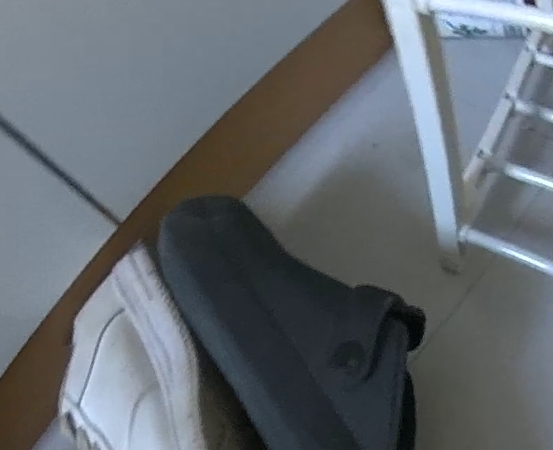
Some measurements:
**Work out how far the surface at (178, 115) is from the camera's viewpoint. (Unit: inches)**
around 15 in

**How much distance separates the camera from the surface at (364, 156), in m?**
around 0.44 m

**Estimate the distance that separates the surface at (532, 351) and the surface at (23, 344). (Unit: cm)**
around 37 cm

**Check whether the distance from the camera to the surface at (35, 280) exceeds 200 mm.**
yep

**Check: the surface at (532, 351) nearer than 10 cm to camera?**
nope

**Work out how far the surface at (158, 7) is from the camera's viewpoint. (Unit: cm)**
around 33 cm

